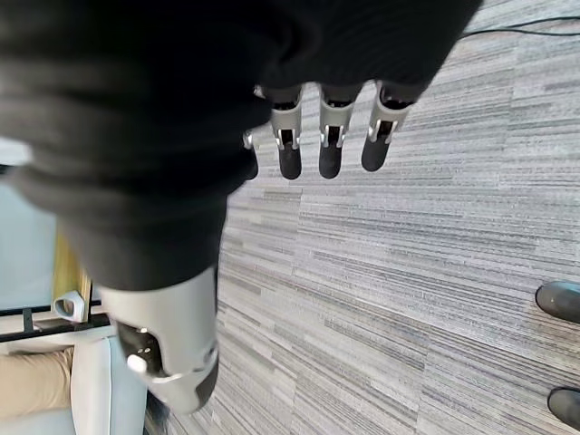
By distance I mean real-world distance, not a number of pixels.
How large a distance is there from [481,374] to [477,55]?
2.045 feet

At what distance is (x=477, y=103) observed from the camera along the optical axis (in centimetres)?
56.1

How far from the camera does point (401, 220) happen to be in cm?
65.8

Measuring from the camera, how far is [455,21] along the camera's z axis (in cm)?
6.1

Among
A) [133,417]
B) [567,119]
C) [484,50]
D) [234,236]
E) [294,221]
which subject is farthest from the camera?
[133,417]

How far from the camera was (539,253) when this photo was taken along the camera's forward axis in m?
0.487

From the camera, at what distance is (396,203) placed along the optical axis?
0.668m

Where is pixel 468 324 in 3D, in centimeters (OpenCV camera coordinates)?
(37.4, 17.9, 55.5)

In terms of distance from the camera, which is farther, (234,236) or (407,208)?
(234,236)

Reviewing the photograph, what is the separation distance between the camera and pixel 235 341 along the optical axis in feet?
3.619

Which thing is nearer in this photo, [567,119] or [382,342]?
[567,119]

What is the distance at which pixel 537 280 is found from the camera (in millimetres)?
486

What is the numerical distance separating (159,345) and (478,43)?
77.2 cm

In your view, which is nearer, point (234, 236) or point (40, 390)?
point (234, 236)

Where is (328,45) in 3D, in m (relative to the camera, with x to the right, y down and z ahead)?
(0.011, -0.041, 0.062)

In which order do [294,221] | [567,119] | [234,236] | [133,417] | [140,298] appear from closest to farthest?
[140,298], [567,119], [294,221], [234,236], [133,417]

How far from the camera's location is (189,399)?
7.9 centimetres

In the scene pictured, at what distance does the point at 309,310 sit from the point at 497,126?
0.622m

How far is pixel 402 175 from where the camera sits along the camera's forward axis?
659mm

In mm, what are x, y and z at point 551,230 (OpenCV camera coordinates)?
(465, -4, 477)

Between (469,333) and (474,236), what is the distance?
18.9 centimetres

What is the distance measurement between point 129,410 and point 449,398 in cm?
135.8

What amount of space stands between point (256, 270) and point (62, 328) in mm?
690
